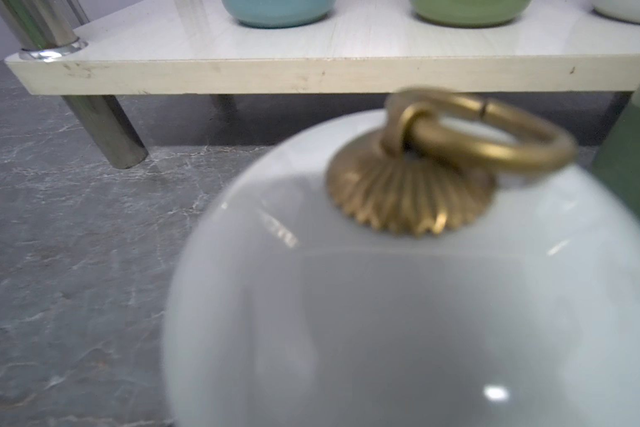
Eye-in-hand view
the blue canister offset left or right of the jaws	0.05 metres left
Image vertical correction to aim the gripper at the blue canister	up
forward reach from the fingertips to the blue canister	0.14 metres
